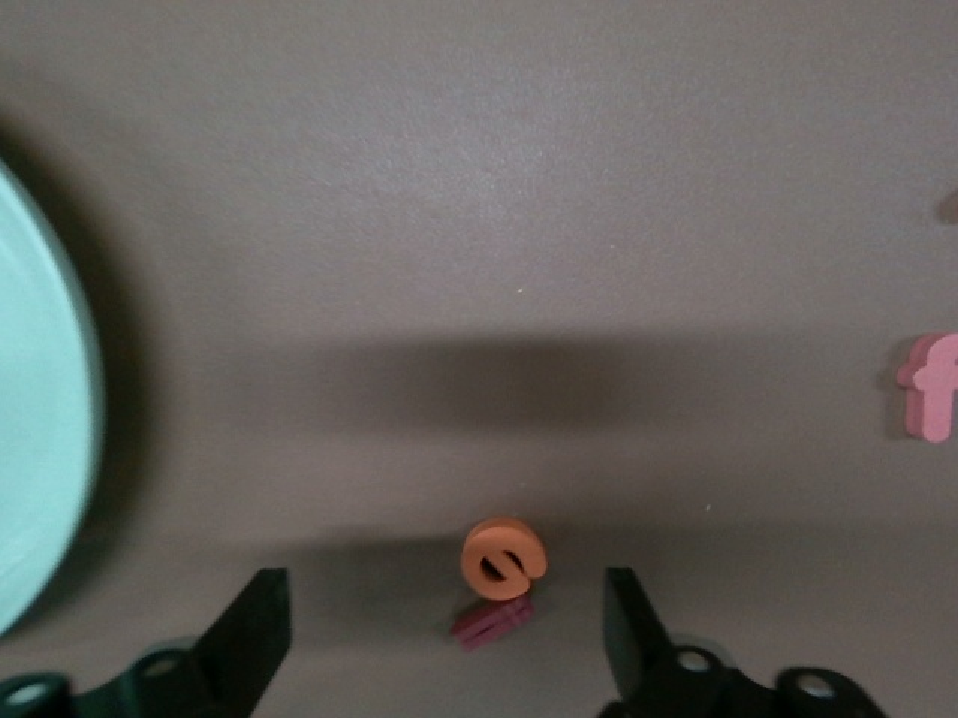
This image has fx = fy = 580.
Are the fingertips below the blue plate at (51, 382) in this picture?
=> yes
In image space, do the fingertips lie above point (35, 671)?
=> yes
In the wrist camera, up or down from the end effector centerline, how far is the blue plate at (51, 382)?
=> up 5.6 centimeters
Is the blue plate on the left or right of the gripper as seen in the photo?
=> left
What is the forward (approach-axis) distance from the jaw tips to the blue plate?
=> 1.2 centimeters
